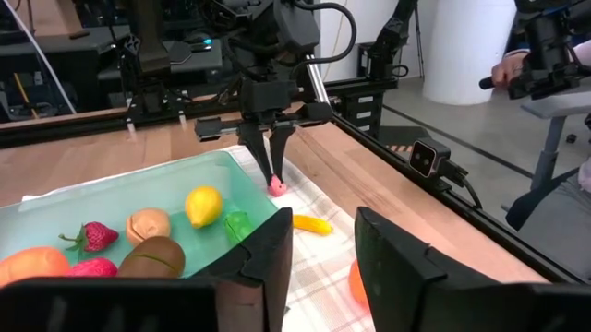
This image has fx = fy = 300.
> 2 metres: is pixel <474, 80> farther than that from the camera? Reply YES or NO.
YES.
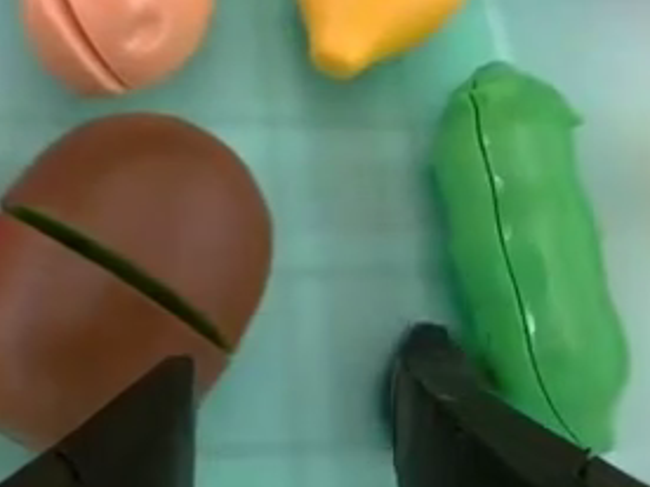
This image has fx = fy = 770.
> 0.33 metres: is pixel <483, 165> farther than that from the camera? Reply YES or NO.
NO.
